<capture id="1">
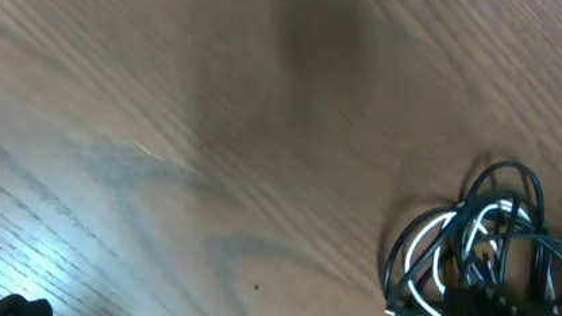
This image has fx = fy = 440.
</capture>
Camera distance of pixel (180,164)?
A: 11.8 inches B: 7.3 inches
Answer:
A: 11.8 inches
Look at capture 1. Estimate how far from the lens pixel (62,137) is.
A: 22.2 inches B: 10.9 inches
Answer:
B: 10.9 inches
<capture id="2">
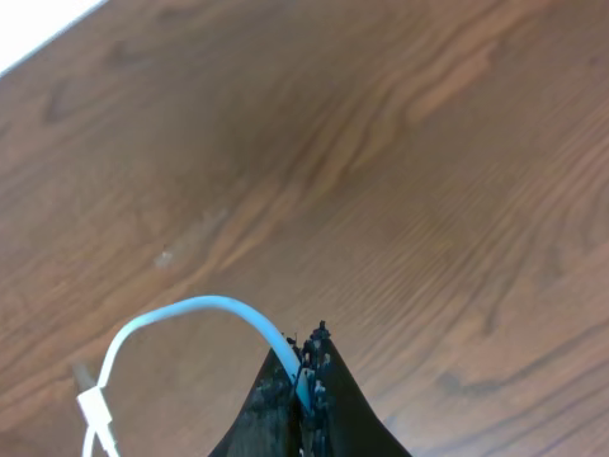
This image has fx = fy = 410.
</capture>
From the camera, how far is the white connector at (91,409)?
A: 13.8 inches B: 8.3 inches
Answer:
A: 13.8 inches
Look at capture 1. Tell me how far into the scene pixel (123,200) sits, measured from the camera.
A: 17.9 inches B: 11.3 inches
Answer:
B: 11.3 inches
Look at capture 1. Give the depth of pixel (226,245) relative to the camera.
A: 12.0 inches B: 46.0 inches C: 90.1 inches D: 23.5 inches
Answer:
A: 12.0 inches
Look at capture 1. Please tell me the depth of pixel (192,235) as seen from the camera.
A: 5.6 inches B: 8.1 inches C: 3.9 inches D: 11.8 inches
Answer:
D: 11.8 inches
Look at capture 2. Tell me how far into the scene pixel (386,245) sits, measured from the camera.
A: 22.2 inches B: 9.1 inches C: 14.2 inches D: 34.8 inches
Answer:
C: 14.2 inches
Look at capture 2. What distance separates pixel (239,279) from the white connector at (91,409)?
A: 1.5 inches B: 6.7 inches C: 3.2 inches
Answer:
B: 6.7 inches
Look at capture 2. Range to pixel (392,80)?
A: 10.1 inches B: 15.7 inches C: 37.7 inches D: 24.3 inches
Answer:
B: 15.7 inches
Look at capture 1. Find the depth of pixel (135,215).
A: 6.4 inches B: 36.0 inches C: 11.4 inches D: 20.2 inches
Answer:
C: 11.4 inches
